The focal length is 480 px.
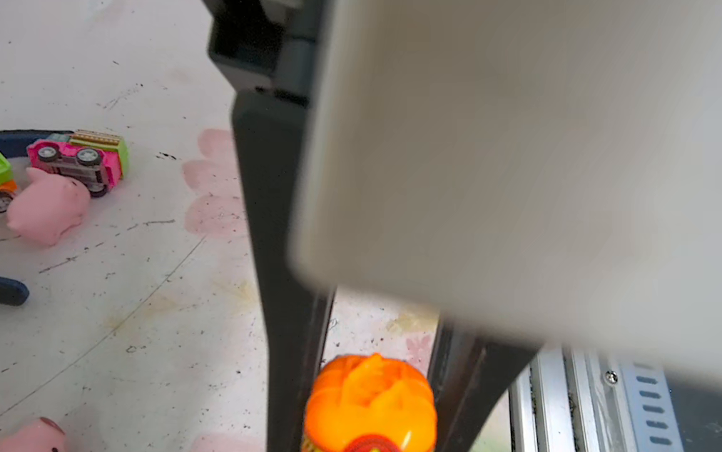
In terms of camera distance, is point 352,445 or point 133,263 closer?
point 352,445

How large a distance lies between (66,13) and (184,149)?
0.172 meters

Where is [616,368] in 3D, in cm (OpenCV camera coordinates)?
(19.8, 10.3, 34.5)

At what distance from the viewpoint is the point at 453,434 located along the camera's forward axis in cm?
10.1

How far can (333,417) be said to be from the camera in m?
0.086

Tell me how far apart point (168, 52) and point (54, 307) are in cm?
24.0

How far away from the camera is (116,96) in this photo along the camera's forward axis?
0.414 metres

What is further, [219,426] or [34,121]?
[34,121]

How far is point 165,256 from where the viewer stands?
0.339 m

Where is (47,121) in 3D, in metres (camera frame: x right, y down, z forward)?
(-0.224, -0.069, 0.387)

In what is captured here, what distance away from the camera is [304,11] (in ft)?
0.284

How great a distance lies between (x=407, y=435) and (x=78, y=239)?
31.4 cm

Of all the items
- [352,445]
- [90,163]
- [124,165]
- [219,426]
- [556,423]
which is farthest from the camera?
[124,165]

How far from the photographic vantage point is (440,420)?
10.4cm

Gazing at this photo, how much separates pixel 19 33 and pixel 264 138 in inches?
17.62

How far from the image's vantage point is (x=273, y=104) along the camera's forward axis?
3.37 inches

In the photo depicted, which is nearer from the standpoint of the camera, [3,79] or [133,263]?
[133,263]

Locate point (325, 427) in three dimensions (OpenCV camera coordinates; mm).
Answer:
(-6, 34, 85)

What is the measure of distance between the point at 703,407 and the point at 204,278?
1.258 ft

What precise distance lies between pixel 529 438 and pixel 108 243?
30.4 cm

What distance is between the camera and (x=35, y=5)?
0.456 m

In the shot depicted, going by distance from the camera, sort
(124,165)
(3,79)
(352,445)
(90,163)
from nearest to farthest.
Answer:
(352,445), (90,163), (124,165), (3,79)

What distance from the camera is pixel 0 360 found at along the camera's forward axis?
0.284 m
